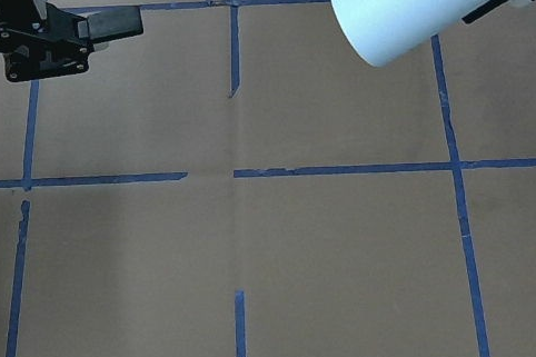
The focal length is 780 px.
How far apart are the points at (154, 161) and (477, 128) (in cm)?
37.5
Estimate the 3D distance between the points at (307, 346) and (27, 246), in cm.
32.6
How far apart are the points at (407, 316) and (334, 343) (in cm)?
8.2
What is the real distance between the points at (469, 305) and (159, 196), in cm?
35.3
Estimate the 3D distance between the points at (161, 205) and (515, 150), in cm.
40.2
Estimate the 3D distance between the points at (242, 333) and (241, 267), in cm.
7.2
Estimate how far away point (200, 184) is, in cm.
88.1
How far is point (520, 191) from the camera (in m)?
0.858
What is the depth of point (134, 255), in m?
0.852
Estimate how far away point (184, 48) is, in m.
0.957
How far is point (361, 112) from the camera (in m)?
0.905
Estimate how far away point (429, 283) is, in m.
0.820
